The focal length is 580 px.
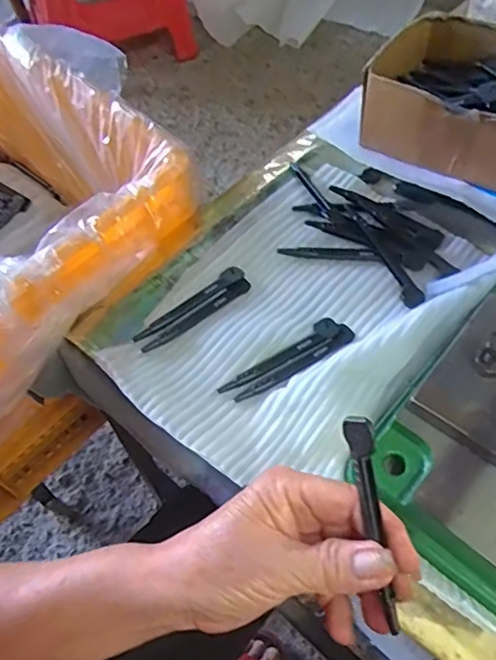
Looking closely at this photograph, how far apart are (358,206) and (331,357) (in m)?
0.141

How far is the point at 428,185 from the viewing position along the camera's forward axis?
48.1 cm

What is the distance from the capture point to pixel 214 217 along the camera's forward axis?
495mm

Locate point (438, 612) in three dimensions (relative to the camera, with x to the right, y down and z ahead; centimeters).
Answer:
(10.4, 15.6, 31.7)

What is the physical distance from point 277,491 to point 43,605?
0.125m

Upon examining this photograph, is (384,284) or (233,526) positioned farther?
(384,284)

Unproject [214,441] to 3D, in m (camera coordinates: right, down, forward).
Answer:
(-0.021, 0.070, 0.365)

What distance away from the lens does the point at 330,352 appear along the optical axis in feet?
1.327

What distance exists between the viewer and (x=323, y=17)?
4.822 feet

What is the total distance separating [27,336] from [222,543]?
229 mm

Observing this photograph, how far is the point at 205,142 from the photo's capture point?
1273 mm

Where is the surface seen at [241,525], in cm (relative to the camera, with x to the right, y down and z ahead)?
(-0.3, 8.7, 25.7)

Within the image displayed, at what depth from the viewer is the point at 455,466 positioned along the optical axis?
327 millimetres

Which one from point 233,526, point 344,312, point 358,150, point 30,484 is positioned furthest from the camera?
point 30,484

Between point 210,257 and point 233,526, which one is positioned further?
point 210,257

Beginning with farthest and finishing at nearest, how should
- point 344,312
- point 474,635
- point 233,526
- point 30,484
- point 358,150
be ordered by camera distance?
point 30,484, point 358,150, point 344,312, point 474,635, point 233,526

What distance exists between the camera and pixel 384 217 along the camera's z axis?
0.461 meters

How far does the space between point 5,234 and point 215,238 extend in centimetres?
30.5

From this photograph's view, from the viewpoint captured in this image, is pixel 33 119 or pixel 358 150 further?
pixel 33 119

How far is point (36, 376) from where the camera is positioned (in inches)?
16.81

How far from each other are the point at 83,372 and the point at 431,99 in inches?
12.92

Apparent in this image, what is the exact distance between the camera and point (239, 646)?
447 mm

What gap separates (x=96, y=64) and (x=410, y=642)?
692 millimetres
